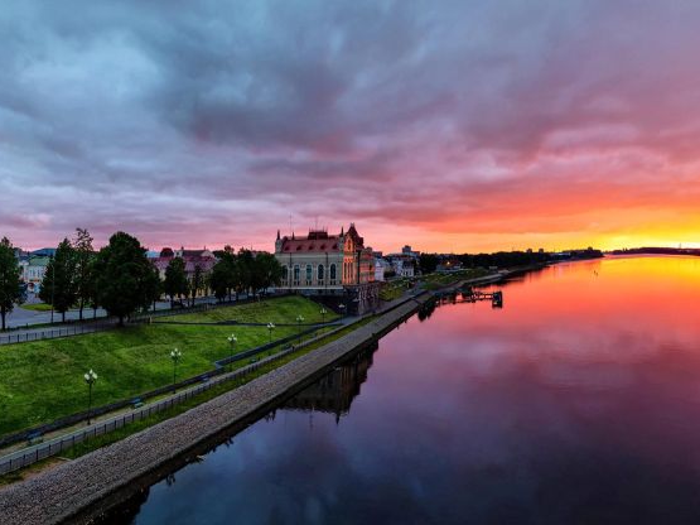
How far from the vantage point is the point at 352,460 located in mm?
44152

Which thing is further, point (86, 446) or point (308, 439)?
point (308, 439)

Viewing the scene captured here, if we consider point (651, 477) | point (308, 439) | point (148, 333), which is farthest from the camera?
point (148, 333)

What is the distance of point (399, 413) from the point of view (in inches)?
2213

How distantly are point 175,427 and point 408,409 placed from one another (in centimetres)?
2171

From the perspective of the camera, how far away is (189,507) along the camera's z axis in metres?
35.3

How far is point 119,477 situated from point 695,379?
56.8 m

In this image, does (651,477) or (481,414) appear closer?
(651,477)

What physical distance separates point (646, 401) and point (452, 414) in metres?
17.5

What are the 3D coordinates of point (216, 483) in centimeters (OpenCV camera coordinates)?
(-767, 1270, 3877)

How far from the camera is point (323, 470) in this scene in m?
42.1

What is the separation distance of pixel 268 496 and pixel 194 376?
19448mm

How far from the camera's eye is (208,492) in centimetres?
3739

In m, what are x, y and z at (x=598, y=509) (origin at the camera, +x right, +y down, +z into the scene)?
(12.97, 12.90, 35.28)

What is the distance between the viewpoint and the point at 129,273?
65.0 m

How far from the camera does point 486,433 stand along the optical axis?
1955 inches

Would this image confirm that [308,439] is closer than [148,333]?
Yes

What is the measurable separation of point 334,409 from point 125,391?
690 inches

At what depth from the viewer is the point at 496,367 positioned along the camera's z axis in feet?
248

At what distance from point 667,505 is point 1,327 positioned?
55461mm

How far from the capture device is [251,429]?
50015mm

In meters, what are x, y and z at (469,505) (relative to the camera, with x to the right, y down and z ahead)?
(6.46, 13.12, 36.48)

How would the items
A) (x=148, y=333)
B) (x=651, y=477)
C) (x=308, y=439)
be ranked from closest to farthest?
(x=651, y=477) → (x=308, y=439) → (x=148, y=333)
